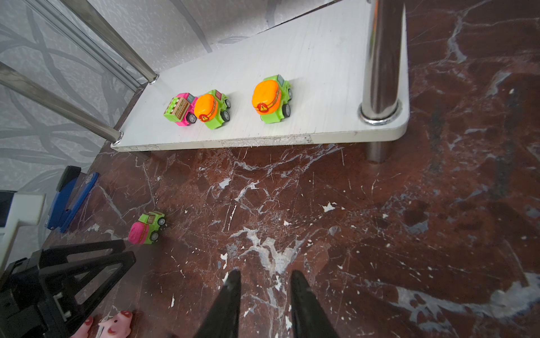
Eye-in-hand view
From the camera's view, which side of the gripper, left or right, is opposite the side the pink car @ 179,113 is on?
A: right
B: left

A

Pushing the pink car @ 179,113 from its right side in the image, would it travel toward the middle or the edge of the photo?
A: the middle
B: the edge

B

